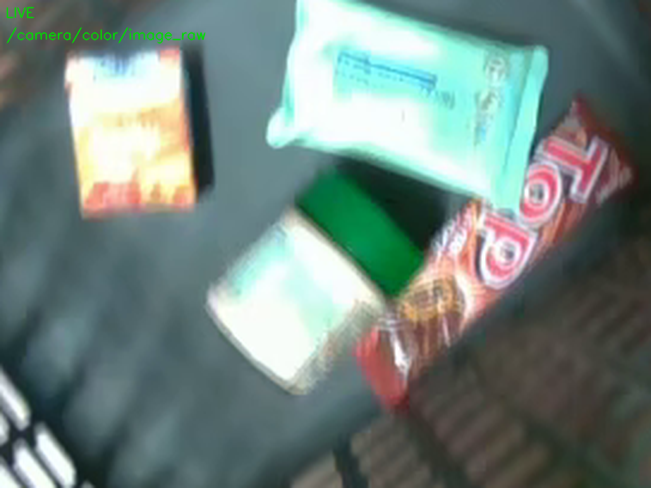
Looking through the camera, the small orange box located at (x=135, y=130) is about 36.5 cm away.
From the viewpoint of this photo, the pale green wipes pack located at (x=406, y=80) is 37.2 cm away.
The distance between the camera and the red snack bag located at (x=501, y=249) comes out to 38.3 cm.
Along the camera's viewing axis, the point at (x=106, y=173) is 36.5 cm out.
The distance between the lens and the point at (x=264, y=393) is 39.8 cm.
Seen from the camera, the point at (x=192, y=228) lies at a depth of 39.6 cm.
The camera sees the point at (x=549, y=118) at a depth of 40.3 cm.
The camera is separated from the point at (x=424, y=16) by 40.2 cm.
